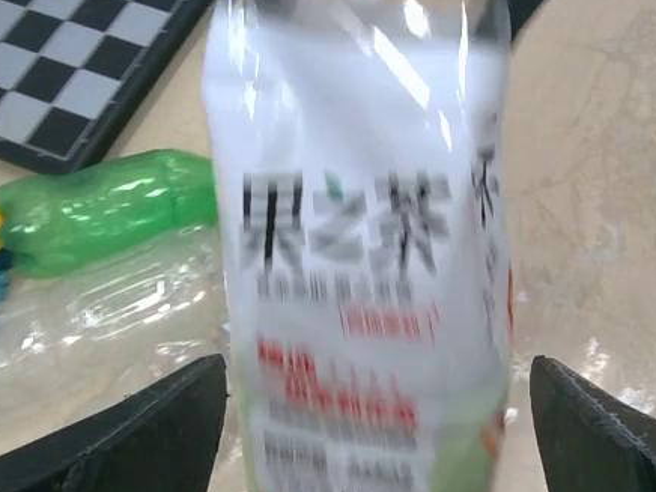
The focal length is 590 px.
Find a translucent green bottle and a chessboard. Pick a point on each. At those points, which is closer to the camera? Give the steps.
Translucent green bottle: at (98, 209), depth ≈ 34.1 cm
Chessboard: at (51, 27), depth ≈ 43.9 cm
Depths: 34.1 < 43.9
Closer: translucent green bottle
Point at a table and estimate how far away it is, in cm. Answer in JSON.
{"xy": [626, 134], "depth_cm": 43.0}
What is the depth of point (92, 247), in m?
0.346
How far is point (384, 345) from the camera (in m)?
0.127
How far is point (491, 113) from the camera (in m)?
0.110
